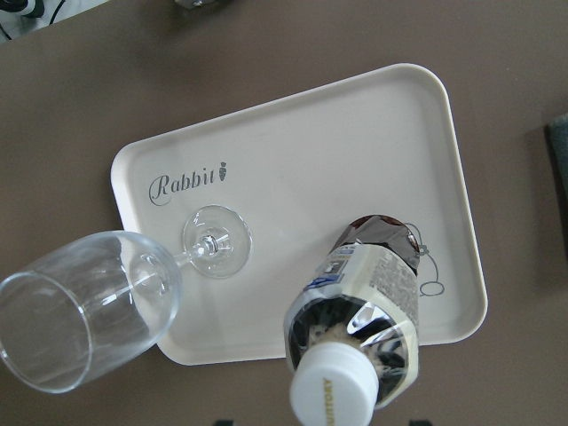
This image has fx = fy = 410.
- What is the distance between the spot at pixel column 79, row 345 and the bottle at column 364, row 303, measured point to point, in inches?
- Approximately 5.5 in
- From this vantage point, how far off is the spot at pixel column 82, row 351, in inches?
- Approximately 7.8 in
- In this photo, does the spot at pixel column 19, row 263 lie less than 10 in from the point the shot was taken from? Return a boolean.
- False
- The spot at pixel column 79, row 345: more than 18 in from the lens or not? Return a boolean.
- False
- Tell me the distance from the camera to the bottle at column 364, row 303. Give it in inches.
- Approximately 6.7 in
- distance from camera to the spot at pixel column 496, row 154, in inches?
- Approximately 12.2 in
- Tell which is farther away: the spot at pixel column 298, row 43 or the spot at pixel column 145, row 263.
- The spot at pixel column 298, row 43
